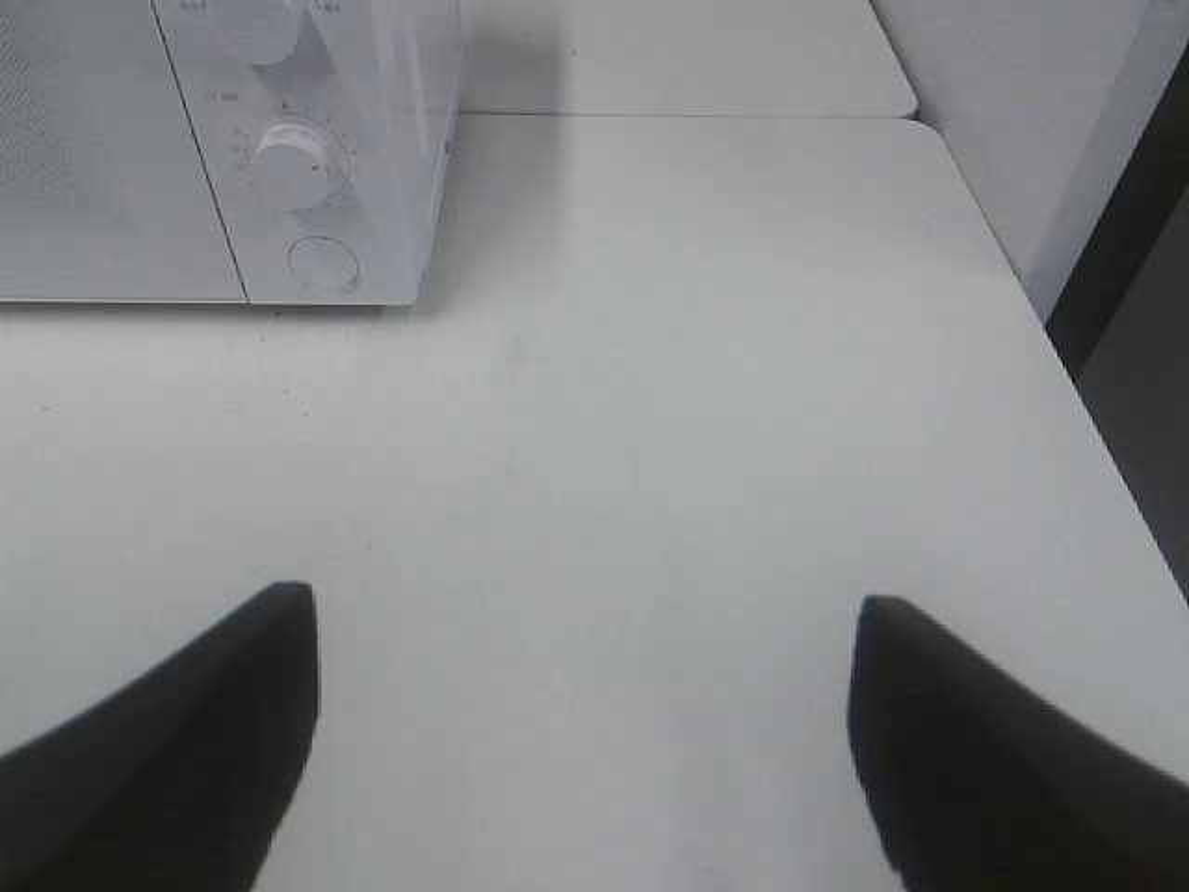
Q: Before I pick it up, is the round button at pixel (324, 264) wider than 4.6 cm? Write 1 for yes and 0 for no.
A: 0
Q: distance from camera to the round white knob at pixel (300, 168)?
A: 43.0 cm
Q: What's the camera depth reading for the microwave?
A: 44.0 cm
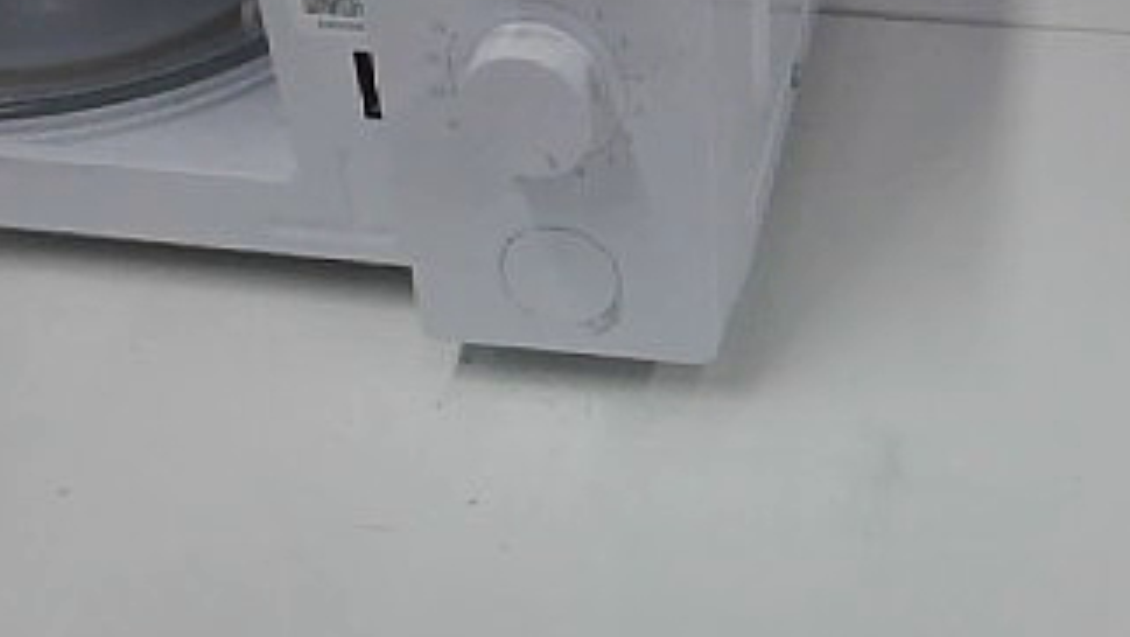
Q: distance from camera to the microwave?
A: 45.1 cm
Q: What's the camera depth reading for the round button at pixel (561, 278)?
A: 50.5 cm
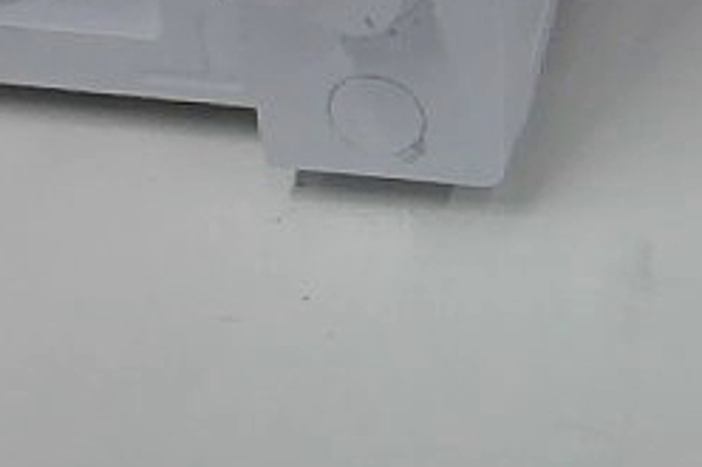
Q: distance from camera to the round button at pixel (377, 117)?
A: 50.5 cm
